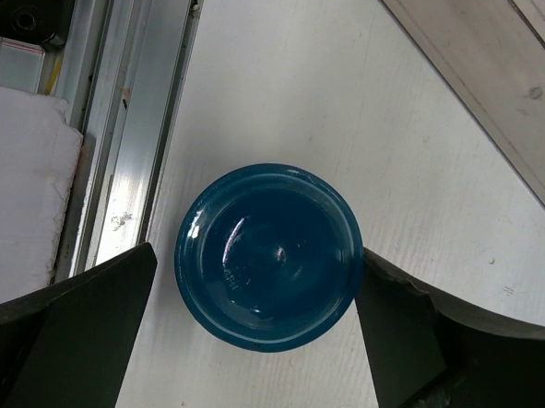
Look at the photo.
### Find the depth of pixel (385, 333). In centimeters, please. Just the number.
11.0

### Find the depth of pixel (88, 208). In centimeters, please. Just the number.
18.8

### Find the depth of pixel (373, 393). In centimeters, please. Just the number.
19.8

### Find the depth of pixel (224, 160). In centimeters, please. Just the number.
18.9

